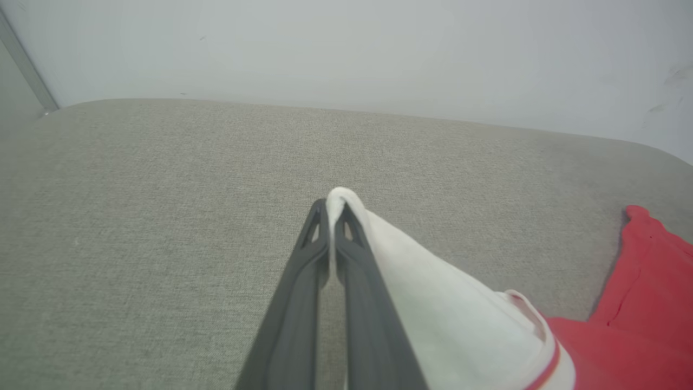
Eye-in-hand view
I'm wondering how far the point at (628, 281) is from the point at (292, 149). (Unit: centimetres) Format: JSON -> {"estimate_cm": 33.8}
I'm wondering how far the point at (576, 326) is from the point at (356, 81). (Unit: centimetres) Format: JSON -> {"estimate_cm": 48.8}
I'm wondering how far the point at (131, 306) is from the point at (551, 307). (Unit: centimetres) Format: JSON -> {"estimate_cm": 29.1}
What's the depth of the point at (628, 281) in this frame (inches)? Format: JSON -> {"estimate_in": 8.4}
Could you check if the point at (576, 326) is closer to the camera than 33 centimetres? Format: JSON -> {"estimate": true}
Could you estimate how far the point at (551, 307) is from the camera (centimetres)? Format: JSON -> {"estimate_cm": 19.2}
